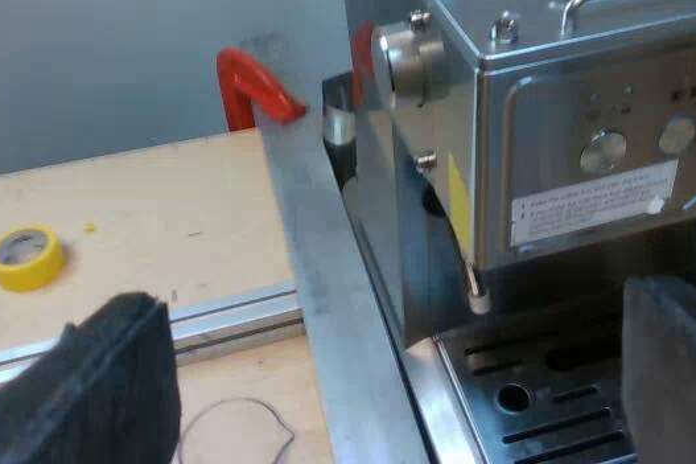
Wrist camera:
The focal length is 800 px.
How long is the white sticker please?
about 0.063 metres

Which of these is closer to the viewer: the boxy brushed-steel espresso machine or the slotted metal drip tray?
the boxy brushed-steel espresso machine

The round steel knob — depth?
about 0.313 metres

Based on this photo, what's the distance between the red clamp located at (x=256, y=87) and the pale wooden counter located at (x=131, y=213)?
about 0.156 metres

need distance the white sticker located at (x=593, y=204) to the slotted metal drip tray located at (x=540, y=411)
about 0.202 metres

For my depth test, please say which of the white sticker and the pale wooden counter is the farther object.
the pale wooden counter

